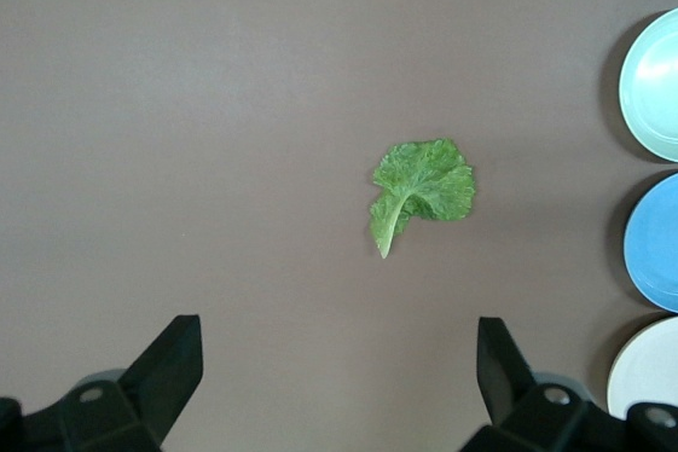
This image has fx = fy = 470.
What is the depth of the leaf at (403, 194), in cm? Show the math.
Real span: about 14.3 cm
Edges: (370, 212), (465, 162)
Span in pixels = sqrt((465 - 370)^2 + (212 - 162)^2) = 107 px
Depth = focal length * real span / span in pixels = 470 * 14.3 / 107 = 62.8 cm
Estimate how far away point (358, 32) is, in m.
0.606
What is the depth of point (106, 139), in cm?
62.7
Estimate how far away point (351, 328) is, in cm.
65.7
